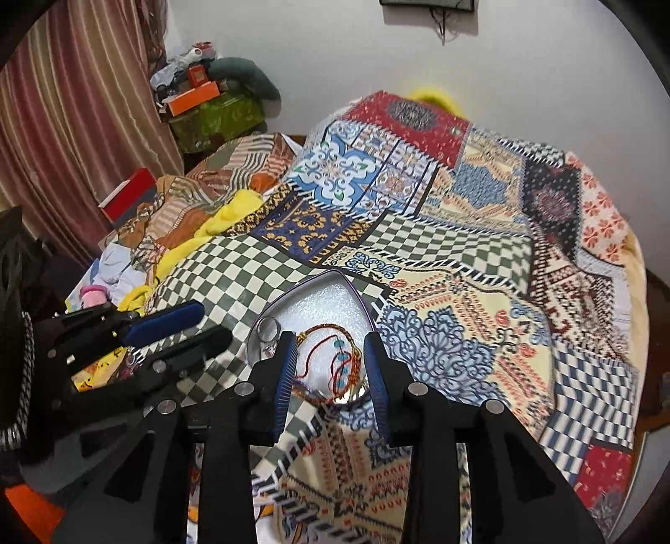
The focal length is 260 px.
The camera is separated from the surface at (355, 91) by 107.9 cm.
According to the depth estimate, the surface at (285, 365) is 9.5 cm from the camera.
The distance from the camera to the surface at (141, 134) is 113.0 cm.
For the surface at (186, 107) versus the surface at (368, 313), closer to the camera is the surface at (368, 313).
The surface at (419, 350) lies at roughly 18.9 cm from the camera.
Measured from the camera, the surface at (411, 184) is 38.5 cm away.
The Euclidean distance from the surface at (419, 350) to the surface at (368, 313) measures 5.1 cm.
